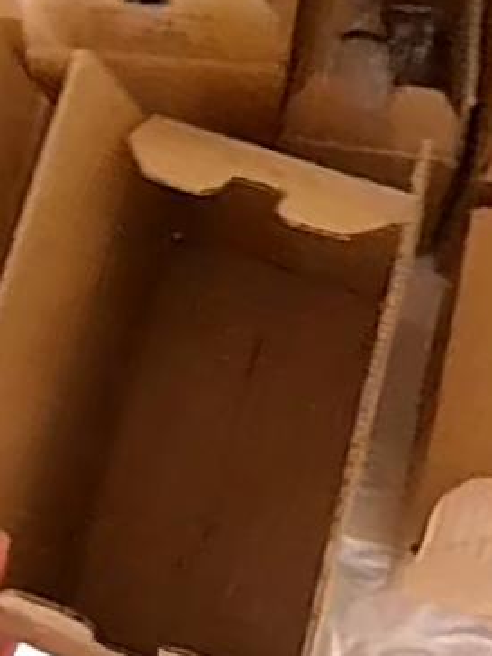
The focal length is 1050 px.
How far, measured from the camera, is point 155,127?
0.465 m

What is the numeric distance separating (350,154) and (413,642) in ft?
0.848

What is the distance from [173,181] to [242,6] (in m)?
0.101

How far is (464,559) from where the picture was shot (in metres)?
0.468

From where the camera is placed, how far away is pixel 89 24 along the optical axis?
18.54 inches

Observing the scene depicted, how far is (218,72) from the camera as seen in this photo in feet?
1.694

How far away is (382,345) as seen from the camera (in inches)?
15.26

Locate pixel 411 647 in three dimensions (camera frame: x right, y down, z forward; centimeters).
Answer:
(8.6, 16.8, 57.0)

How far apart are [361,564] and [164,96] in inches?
10.56

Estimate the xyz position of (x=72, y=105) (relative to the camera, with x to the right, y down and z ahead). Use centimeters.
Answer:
(-7.0, -9.0, 41.8)

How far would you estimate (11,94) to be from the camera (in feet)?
1.478

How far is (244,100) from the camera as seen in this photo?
0.532 m

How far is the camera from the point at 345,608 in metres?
0.570

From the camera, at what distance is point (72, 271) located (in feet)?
1.455

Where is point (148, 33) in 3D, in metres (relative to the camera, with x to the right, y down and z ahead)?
(-0.046, -0.138, 0.487)
